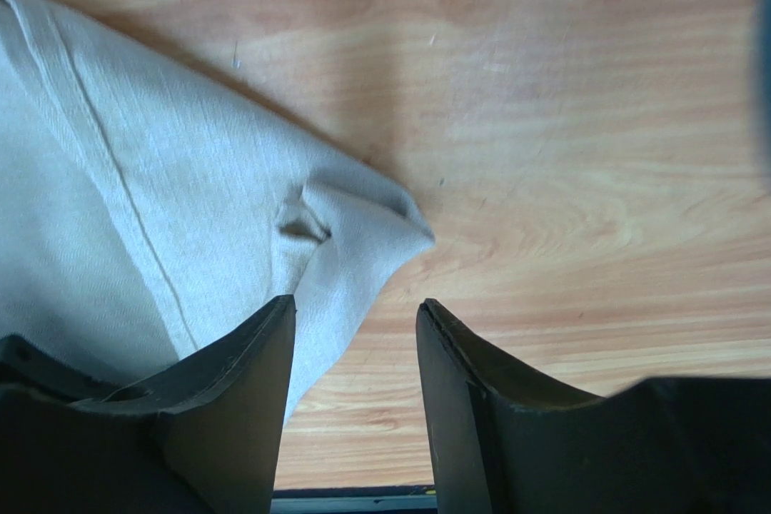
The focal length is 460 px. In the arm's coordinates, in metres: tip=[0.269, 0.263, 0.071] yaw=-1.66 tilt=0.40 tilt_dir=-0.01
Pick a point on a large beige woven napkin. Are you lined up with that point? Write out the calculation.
Large beige woven napkin: at (125, 205)
Spot straight below the gripper: (359, 247)
Offset right in the image ≈ -0.101 m
Offset up in the image ≈ 0.014 m
Image right, in the arm's axes = (cos(yaw), sin(yaw)) = (cos(-1.66), sin(-1.66)) = (-0.089, -0.996)
Image up, in the arm's axes = (-sin(yaw), cos(yaw)) = (0.996, -0.089)
Move = offset right · image right + offset up · image up = -0.101 · (-0.089, -0.996) + 0.014 · (0.996, -0.089) = (0.023, 0.099) m
New position = tip + move = (0.269, 0.263) + (0.023, 0.099) = (0.292, 0.362) m
Distance to move = √(0.023² + 0.099²) = 0.102 m
Lined up (within 0.02 m)? 0.102 ≥ 0.02, so no
